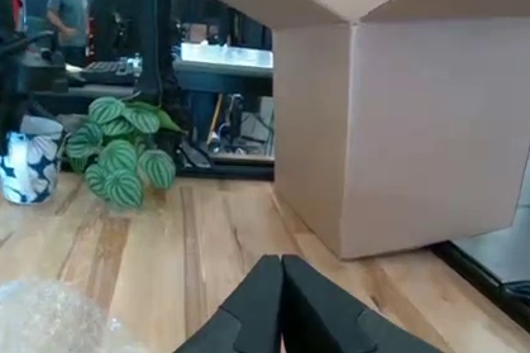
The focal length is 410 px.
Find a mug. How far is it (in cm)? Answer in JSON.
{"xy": [32, 161], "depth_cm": 52.6}
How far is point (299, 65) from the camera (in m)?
0.514
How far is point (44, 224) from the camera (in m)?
0.489
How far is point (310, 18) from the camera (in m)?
0.446
